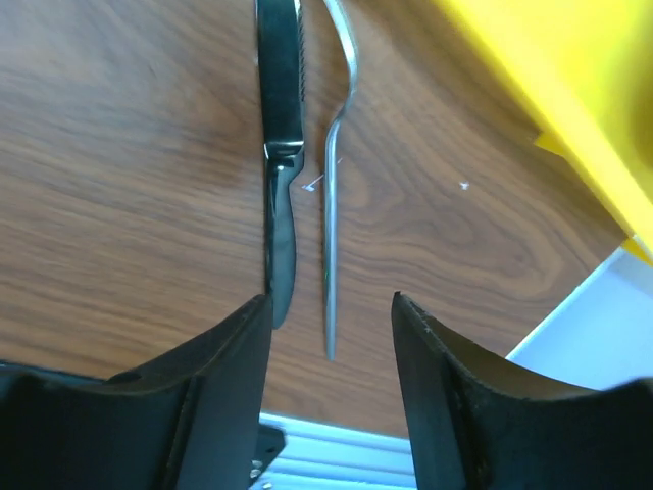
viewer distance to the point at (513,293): 11.5 in.
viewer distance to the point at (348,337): 10.8 in.
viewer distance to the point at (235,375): 3.6 in.
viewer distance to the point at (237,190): 7.7 in.
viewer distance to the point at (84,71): 6.1 in.
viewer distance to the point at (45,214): 7.1 in.
